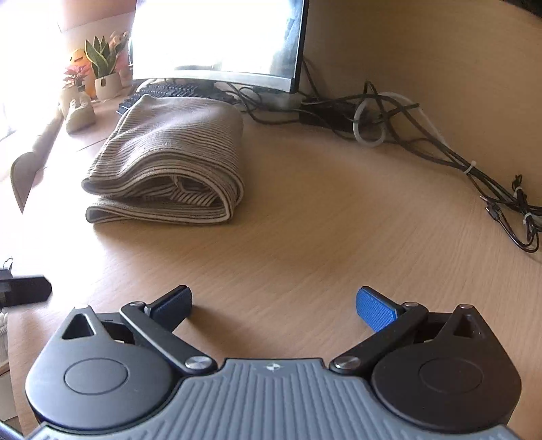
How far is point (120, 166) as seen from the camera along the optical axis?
192mm

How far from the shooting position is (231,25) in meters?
0.275

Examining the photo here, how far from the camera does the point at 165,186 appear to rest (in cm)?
20.2

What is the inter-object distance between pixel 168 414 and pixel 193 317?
109 mm

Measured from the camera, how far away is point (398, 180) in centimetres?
26.2

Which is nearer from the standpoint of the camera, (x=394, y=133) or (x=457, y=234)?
(x=457, y=234)

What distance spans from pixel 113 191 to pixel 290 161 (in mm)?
198

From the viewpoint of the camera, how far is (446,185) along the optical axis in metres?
0.263

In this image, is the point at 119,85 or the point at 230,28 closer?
the point at 230,28

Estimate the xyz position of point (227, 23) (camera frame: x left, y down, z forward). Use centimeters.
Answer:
(6.9, -30.5, 27.9)

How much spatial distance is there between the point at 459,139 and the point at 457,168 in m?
0.046

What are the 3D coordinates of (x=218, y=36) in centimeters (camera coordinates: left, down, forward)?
(8.7, -30.1, 30.5)

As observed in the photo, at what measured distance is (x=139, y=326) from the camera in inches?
2.80

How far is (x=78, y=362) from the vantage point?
4.4 centimetres

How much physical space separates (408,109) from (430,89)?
54mm

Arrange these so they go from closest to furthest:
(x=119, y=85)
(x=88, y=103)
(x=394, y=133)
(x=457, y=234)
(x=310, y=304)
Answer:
(x=310, y=304) → (x=457, y=234) → (x=394, y=133) → (x=88, y=103) → (x=119, y=85)

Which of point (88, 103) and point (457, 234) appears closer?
point (457, 234)

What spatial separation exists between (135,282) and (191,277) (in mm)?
43

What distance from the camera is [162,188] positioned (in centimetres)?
20.2

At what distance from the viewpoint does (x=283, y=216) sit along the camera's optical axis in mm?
216

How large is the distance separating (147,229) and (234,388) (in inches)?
7.35

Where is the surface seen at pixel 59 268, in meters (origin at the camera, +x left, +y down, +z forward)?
(0.186, 0.035, 0.158)

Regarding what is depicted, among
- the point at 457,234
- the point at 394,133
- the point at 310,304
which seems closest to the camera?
the point at 310,304
